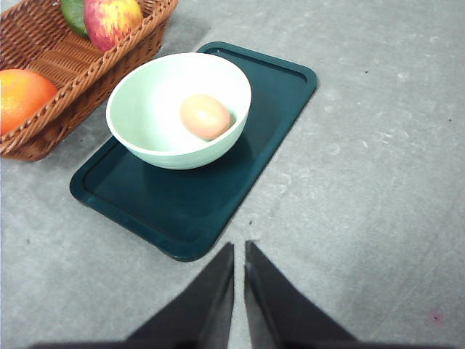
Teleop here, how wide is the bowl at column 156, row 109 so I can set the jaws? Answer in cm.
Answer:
Around 13.0cm across.
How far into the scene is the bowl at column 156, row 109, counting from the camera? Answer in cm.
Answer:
Estimated at 35.0cm.
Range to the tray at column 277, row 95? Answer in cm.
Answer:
38.0cm from the camera.
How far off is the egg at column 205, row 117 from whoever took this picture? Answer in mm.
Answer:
The depth is 314mm.
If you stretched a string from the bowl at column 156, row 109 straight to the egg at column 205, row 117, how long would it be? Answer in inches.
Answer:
2.7in or so.
